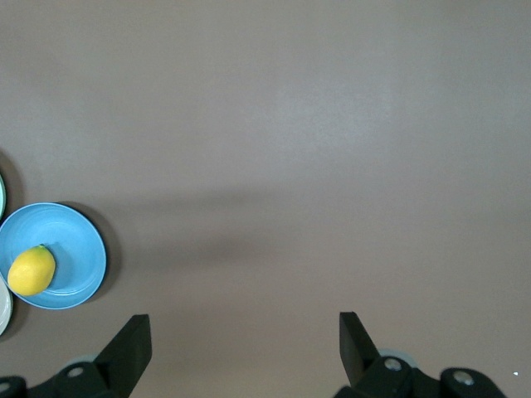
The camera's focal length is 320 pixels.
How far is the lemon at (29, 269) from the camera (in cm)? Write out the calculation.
True size ≈ 7.1 cm
Edge pixels: (17, 257), (47, 287)
Size in the image = √((47 − 17)² + (287 − 257)²) = 42 px
Depth = focal length × true size ÷ size in the image = 320 × 7.1 ÷ 42 = 54.1 cm
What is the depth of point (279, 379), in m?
0.626
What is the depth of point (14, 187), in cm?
57.9
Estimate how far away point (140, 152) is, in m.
0.567
